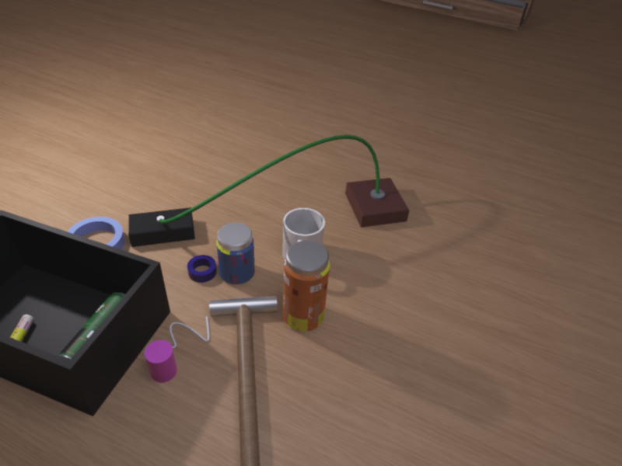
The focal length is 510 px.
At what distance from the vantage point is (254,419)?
0.700 m

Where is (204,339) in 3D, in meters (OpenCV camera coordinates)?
(-0.170, 0.169, 0.814)

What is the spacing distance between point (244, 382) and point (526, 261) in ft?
1.946

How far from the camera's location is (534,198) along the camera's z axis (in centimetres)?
113.5

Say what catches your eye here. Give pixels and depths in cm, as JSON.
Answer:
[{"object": "cylinder", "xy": [161, 361], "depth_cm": 72.5}, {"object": "hammer", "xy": [246, 367], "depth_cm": 75.5}, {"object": "jar", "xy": [235, 253], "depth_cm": 84.8}]

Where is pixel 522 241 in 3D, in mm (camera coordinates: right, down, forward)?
(425, 16, 1029)

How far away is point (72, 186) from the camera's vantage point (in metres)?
1.080

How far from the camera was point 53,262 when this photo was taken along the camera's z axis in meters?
0.868

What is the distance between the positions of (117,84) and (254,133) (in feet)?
1.490

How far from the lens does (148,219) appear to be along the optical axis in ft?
3.172

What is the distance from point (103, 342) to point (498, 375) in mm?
588

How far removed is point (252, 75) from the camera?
1496mm

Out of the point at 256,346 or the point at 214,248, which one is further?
the point at 214,248

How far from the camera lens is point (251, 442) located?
674 millimetres

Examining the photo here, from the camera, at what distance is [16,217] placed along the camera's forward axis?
0.827m

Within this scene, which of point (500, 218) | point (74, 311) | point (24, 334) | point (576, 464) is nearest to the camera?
point (576, 464)

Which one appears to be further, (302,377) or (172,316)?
(172,316)

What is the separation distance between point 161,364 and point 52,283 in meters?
0.298
